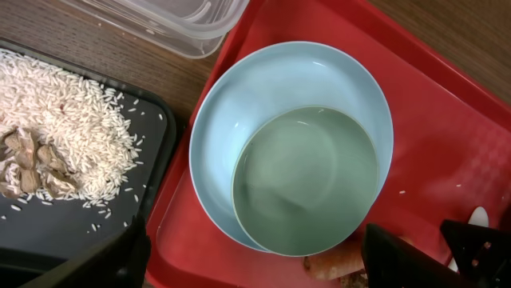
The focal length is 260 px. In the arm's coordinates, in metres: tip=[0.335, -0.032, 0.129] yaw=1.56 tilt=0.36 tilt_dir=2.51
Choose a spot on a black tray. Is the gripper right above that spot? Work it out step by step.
Black tray: at (45, 236)
Where the gripper would land: (221, 157)
Gap right in the picture ≈ -0.143 m
Gap up in the picture ≈ -0.061 m
Picture right, in the arm's axes = (cos(yaw), sin(yaw)) = (cos(1.56), sin(1.56)) = (0.011, 1.000)
Picture up, in the arm's axes = (-sin(yaw), cos(yaw)) = (-1.000, 0.011)
Move = gap right × picture right + gap up × picture up = -0.143 × (0.011, 1.000) + (-0.061) × (-1.000, 0.011) = (0.059, -0.144) m
Target = tip + move = (0.335, -0.032) + (0.059, -0.144) = (0.394, -0.176) m
Length of the move = √(0.059² + (-0.144)²) = 0.156 m
Lined up (within 0.02 m)? 0.156 ≥ 0.02, so no
